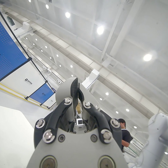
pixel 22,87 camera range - 2506 millimetres
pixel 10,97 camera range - 1904 millimetres
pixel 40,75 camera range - 2833 millimetres
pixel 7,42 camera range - 1462 millimetres
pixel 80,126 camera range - 199 millimetres
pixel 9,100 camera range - 1763 millimetres
